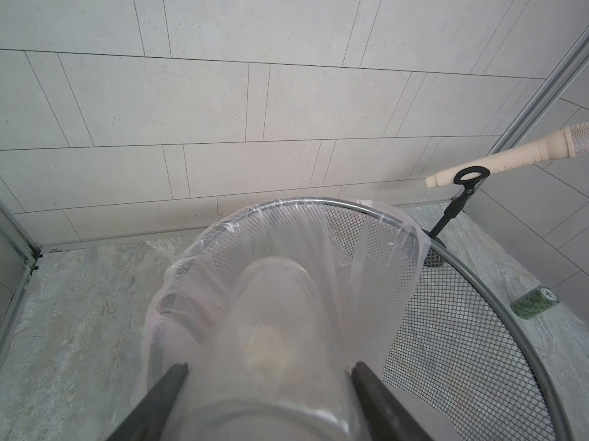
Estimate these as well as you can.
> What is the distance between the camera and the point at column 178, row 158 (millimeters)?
472 millimeters
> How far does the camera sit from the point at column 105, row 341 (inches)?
14.2 inches
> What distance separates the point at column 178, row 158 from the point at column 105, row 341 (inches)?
12.8 inches
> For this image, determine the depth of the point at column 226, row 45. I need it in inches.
15.2 inches
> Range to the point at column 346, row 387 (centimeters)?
8.0 centimeters
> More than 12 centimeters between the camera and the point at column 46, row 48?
Yes
